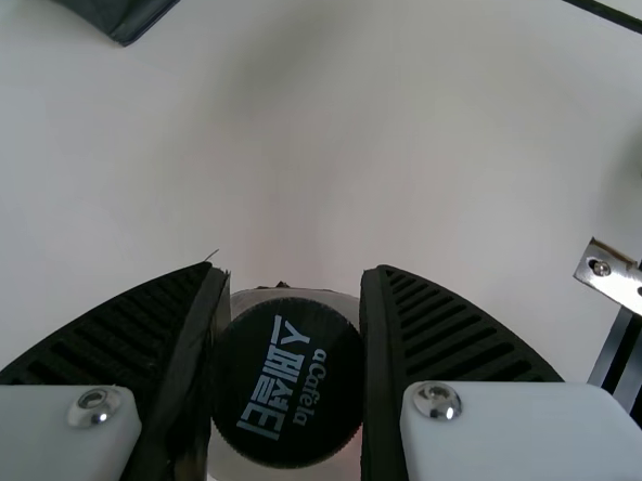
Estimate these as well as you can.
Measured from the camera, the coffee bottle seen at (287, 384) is 9.7 cm away.
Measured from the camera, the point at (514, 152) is 35.8 cm away.
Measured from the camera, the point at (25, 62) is 39.0 cm away.
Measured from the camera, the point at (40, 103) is 37.5 cm away.
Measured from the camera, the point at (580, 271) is 32.4 cm away.
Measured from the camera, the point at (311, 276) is 32.3 cm away.
